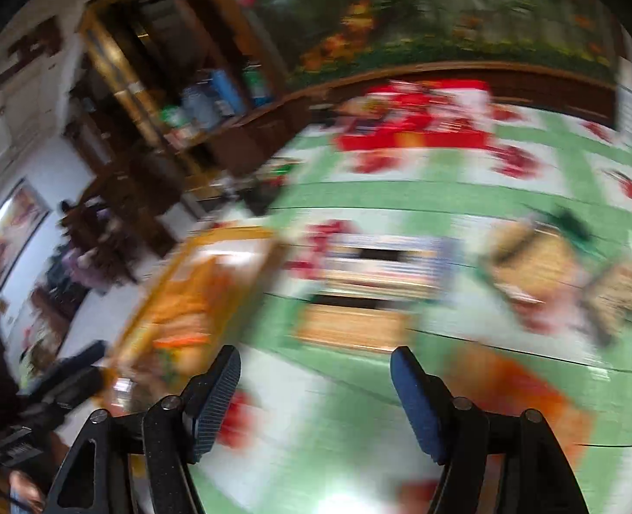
depth reading for pixel (x=427, y=118) (inches) ... 14
pixel (x=453, y=187) observed depth (inches) ... 11
pixel (x=172, y=207) vs pixel (x=286, y=342) depth delta (inches) ... 125
pixel (x=206, y=206) camera depth (inches) ... 93
